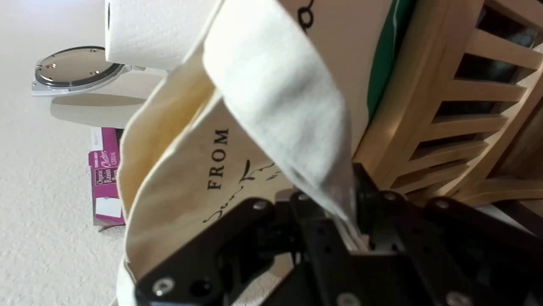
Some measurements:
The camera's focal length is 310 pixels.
Operator: At which pixel can you see the paper roll, and how far away, in m?
Robot: (x=147, y=33), 0.456 m
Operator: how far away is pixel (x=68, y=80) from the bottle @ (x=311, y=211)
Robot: No bottle in view, so I can't say.
